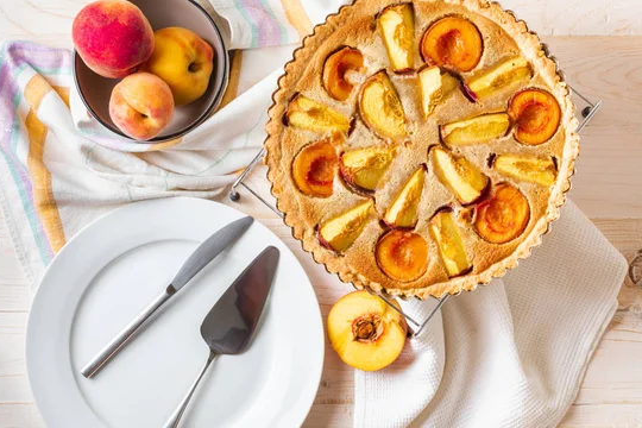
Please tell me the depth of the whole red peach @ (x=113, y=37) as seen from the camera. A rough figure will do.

93 centimetres

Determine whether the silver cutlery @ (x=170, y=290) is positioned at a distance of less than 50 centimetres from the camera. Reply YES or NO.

NO

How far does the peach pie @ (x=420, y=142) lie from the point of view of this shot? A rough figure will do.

90 centimetres

